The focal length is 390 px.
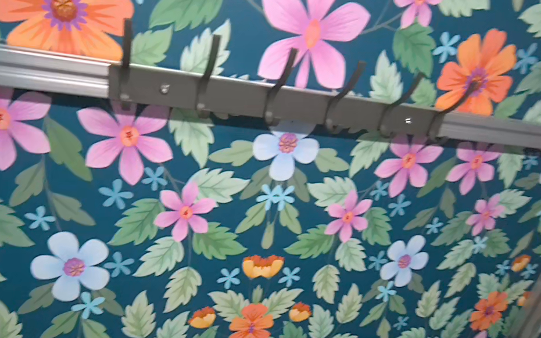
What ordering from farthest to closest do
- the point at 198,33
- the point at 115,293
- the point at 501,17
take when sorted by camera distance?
the point at 501,17, the point at 115,293, the point at 198,33

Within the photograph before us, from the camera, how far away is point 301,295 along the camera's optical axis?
57.7cm

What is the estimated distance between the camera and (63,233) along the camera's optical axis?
0.426 m

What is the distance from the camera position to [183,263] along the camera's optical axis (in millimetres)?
493

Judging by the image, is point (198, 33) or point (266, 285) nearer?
point (198, 33)

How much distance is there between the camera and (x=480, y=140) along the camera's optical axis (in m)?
0.567

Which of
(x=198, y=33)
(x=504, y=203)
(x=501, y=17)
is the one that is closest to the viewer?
(x=198, y=33)

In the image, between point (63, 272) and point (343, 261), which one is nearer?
point (63, 272)

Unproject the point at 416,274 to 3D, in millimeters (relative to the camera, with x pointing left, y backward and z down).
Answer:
(-243, -651, 170)

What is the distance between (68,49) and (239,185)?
0.227m

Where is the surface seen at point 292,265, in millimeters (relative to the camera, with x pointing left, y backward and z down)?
(-30, -555, 134)

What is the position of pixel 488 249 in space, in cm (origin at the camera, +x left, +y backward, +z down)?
(-37.7, -69.4, 13.7)

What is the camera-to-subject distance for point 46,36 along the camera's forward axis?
36.9 centimetres

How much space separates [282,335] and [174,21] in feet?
1.436

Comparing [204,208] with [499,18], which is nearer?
[204,208]

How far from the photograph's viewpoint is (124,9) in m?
0.387

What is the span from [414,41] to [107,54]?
1.152ft

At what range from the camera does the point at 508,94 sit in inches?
23.23

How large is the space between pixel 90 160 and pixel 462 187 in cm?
53.6

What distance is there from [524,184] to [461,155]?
16.0 centimetres

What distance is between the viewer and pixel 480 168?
62.8 centimetres

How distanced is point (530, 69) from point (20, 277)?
2.327 ft

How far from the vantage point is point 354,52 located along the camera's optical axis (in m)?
0.484
